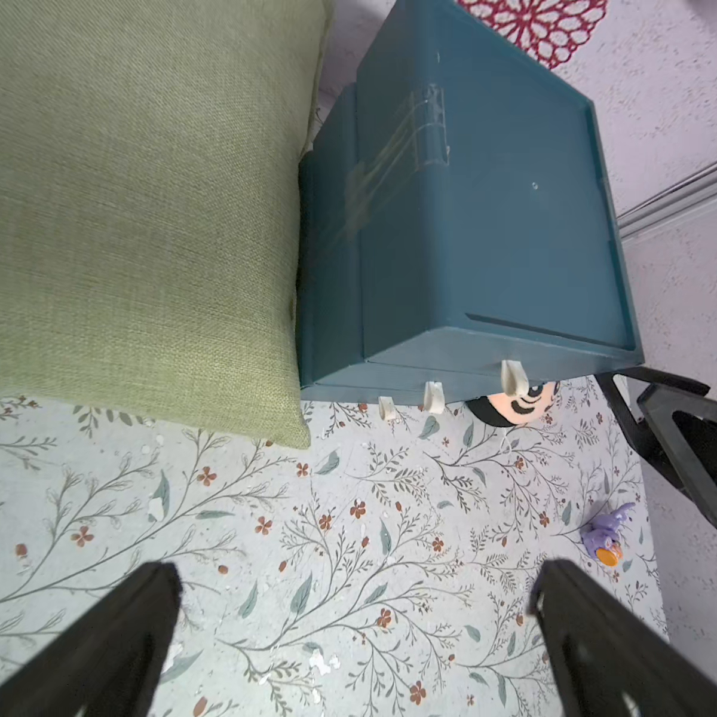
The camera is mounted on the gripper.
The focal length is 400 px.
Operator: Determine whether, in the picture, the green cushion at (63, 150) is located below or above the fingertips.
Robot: Above.
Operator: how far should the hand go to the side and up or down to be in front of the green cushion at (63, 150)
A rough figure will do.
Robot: Left 15 centimeters; up 8 centimeters.
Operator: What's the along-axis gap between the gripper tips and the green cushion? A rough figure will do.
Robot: About 15 centimeters.
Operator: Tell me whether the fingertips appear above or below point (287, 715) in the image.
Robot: Above.
